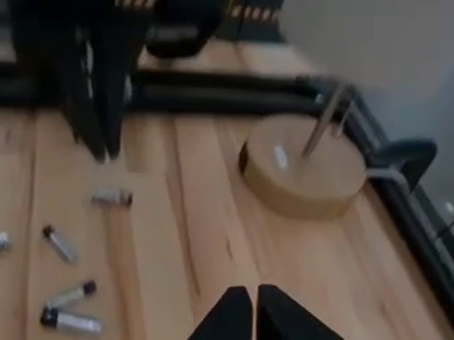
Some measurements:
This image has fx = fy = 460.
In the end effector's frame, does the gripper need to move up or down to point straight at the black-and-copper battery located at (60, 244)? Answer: Go down.
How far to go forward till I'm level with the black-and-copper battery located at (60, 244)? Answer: The black-and-copper battery located at (60, 244) is 28.2cm ahead.
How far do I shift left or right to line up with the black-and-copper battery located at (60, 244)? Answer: Close to 13.3cm to the left.
